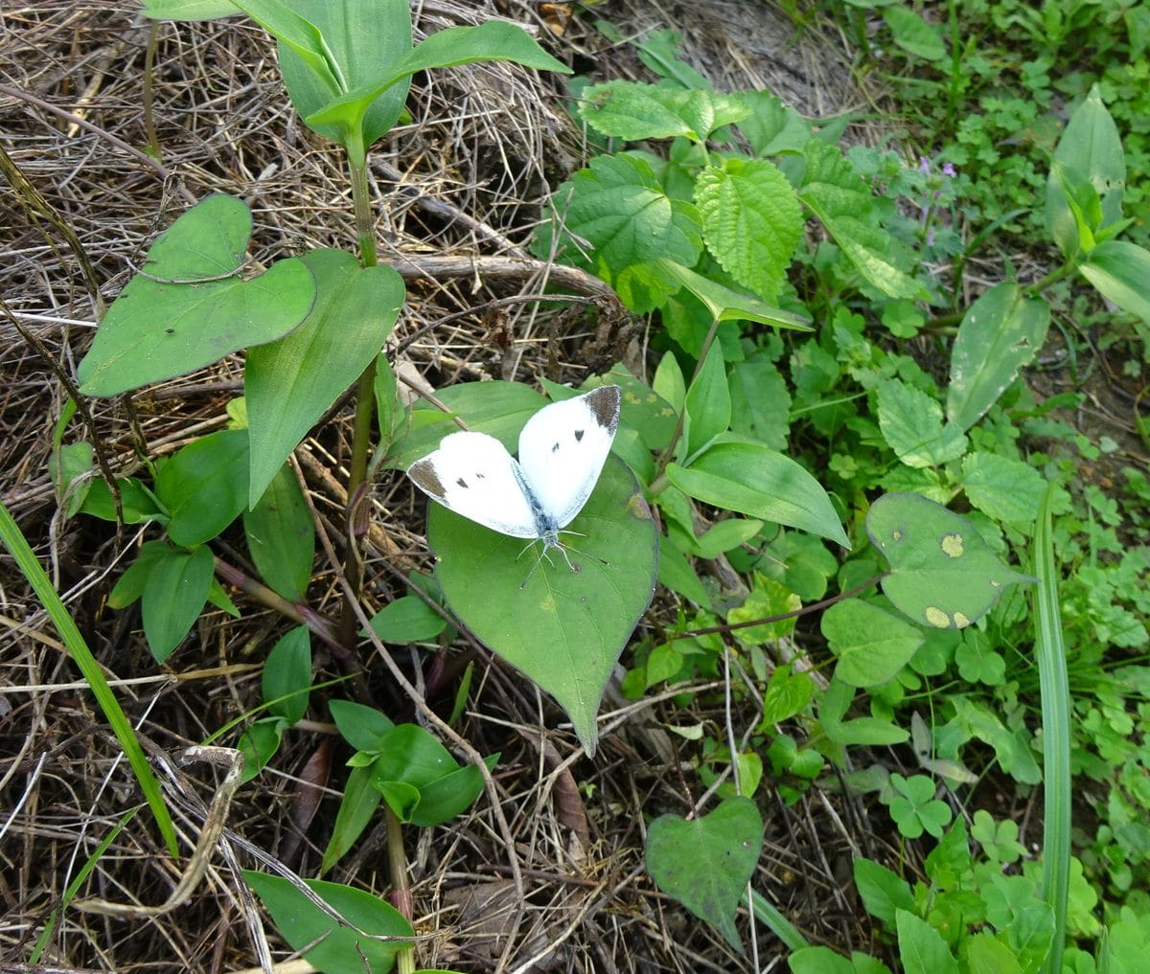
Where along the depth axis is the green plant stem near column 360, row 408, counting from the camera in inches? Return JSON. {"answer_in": 8.5}
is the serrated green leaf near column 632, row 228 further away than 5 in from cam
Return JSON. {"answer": true}
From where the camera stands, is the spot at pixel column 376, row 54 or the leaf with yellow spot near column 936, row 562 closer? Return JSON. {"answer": "spot at pixel column 376, row 54"}
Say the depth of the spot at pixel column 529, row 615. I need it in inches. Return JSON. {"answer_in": 7.8}
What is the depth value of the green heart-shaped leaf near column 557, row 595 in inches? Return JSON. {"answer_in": 7.8}
